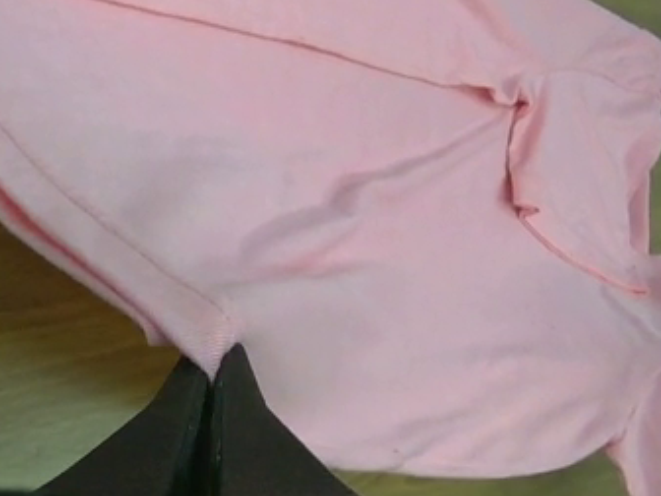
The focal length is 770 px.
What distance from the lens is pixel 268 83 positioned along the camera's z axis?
36.2cm

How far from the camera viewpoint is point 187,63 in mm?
328

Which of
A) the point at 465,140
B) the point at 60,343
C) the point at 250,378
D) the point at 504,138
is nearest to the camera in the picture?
the point at 250,378

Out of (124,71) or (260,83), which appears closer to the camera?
(124,71)

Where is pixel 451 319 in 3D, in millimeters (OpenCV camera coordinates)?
(67, 40, 441)

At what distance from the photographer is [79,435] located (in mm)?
280

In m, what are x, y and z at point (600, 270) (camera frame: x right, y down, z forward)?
(0.184, 0.016, 0.548)

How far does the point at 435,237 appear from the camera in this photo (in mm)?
442

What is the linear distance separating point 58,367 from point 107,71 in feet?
0.384

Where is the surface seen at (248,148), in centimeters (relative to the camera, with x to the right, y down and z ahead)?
(-3.7, -4.5, 34.8)

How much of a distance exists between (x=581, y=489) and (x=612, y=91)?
29.2cm

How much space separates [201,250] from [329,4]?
15.3 centimetres

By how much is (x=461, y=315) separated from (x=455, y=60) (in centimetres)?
14.9

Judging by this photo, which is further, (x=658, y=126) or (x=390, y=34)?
(x=658, y=126)

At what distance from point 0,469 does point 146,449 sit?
198mm

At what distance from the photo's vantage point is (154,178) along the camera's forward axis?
30.8cm

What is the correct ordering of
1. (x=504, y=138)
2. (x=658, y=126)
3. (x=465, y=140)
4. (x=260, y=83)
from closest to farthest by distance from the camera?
(x=260, y=83), (x=465, y=140), (x=504, y=138), (x=658, y=126)

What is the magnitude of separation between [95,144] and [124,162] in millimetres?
14

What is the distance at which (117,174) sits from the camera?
296 mm

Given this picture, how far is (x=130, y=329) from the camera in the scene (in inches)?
11.78

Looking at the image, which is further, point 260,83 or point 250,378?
point 260,83

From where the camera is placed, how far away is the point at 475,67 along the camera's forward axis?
1.559ft

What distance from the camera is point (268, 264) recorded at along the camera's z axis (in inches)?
13.62
